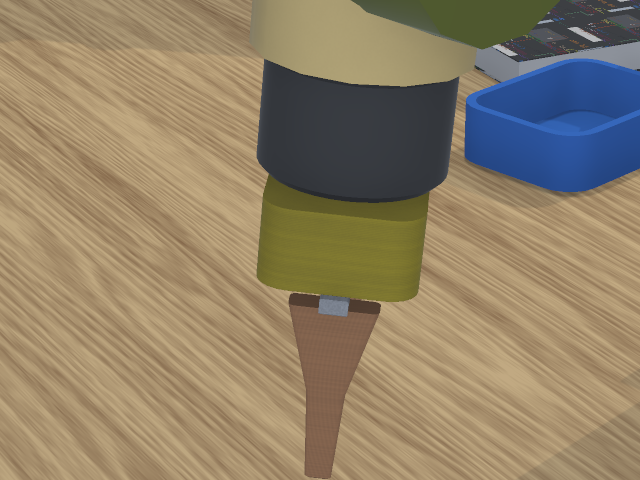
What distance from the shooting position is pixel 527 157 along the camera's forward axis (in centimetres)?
132.7

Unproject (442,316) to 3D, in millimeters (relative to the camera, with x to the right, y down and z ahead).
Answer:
(68, 42, 1156)

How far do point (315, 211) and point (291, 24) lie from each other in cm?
6.7

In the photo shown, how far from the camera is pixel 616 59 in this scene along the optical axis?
1.515 meters

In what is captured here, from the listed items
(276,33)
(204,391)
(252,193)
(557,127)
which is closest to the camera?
(276,33)

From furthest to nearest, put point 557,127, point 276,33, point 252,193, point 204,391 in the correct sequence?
point 557,127, point 252,193, point 204,391, point 276,33

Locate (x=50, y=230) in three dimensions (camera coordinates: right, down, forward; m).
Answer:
(-0.162, -0.006, 1.263)

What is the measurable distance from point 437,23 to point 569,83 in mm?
750

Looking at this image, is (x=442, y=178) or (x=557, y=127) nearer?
(x=442, y=178)

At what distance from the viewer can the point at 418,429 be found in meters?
1.040

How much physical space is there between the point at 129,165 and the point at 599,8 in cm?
42.3

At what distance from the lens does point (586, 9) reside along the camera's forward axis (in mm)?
1583

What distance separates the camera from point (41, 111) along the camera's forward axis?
1450mm

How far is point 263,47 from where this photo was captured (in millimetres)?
750

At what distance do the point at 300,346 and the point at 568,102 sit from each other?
2.318 feet

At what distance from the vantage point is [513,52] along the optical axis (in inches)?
58.72

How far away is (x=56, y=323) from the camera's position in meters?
1.148

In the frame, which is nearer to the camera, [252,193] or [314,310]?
[314,310]

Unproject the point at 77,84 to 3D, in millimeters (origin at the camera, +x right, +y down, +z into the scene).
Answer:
(-173, -111, 1500)

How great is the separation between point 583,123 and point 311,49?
711 millimetres

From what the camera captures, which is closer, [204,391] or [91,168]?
[204,391]

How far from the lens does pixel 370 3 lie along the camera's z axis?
71.4 cm

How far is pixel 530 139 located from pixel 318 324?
1.897ft
